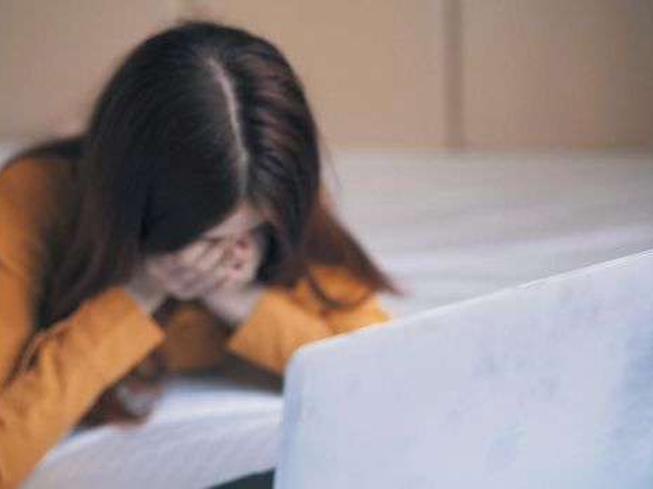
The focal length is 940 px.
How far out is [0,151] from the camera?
6.59 feet

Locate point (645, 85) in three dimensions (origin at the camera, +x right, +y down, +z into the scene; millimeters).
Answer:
(576, -287, 1691)

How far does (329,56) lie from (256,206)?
122 centimetres

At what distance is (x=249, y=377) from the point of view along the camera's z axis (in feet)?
2.90

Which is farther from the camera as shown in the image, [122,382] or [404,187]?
[404,187]

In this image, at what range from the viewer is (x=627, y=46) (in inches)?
66.2

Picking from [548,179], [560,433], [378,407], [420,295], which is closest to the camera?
[378,407]

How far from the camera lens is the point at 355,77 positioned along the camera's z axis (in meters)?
1.91

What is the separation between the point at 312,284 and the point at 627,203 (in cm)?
61

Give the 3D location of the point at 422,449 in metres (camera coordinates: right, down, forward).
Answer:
(0.04, 0.09, 0.43)

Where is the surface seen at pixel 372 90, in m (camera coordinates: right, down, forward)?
(0.09, -0.31, 1.91)

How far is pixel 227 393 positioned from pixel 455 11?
3.83 ft

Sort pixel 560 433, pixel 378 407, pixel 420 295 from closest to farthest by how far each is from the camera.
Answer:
pixel 378 407
pixel 560 433
pixel 420 295

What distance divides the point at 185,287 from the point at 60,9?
4.79ft

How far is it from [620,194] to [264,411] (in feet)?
2.53

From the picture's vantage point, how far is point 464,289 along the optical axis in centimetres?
103

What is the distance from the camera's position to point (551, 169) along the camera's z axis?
5.22 feet

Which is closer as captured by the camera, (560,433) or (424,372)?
(424,372)

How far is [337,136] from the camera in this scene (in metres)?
1.96

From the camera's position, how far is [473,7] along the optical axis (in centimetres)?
177

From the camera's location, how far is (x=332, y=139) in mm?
1956

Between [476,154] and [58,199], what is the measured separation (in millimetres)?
1058

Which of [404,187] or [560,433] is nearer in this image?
[560,433]
